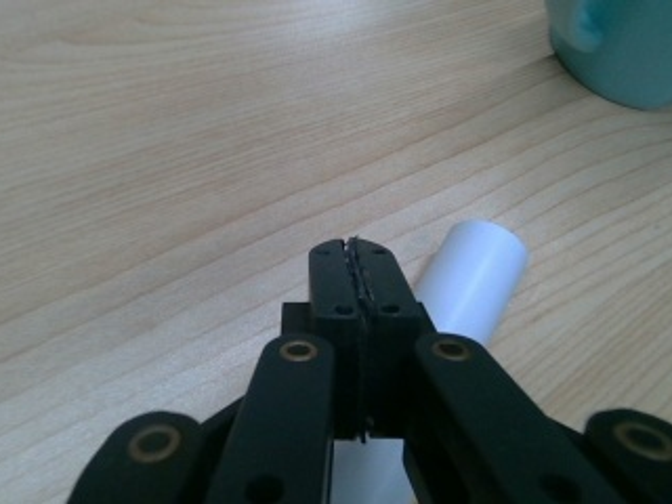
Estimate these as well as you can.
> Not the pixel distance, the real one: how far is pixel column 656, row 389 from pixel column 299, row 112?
The Euclidean distance from pixel column 656, row 389 to pixel column 299, row 112 measures 15.2 cm.
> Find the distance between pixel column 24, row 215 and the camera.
The distance from the camera to pixel column 24, row 215 comes out to 14.2 cm.
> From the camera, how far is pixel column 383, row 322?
The distance from the camera to pixel column 383, row 322 comes out to 7.8 cm.
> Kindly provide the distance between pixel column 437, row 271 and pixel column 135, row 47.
The distance of pixel column 437, row 271 from pixel column 135, row 47 is about 14.6 cm.
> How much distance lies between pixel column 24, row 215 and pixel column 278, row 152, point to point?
As the crow flies, pixel column 24, row 215 to pixel column 278, row 152 is 8.8 cm.
